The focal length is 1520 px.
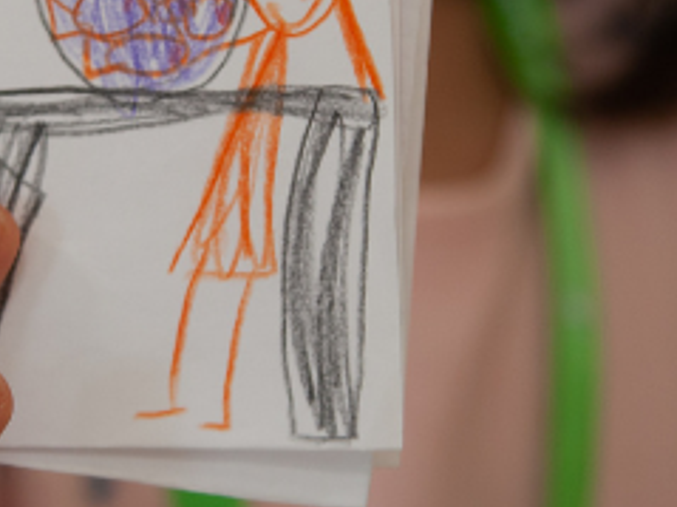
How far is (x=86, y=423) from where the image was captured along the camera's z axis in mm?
473

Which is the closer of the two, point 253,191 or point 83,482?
point 253,191

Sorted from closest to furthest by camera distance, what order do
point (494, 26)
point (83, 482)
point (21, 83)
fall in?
point (21, 83), point (83, 482), point (494, 26)

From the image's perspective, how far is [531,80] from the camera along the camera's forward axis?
2.46ft

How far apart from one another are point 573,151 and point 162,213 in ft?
1.07

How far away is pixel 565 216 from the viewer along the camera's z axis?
737mm

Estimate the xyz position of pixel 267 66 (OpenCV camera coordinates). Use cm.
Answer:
(-2, -6, 47)

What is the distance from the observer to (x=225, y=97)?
1.55 feet

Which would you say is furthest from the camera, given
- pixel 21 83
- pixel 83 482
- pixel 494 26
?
pixel 494 26

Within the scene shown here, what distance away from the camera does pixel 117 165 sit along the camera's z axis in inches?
18.5

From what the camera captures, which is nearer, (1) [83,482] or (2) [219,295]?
(2) [219,295]

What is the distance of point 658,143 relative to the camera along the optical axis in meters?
0.78

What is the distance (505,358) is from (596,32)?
182 millimetres

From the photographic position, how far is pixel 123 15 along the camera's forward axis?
0.47 metres

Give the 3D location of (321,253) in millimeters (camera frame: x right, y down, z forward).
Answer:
(-6, 0, 475)

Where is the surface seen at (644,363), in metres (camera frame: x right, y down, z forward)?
(0.15, 0.05, 0.75)

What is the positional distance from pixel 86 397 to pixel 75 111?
90mm

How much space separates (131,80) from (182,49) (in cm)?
2

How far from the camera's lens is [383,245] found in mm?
475

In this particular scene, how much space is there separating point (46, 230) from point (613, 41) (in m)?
0.41

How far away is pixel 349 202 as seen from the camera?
1.56 ft

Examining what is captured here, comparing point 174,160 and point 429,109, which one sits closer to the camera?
point 174,160

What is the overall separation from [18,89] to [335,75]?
0.10 meters
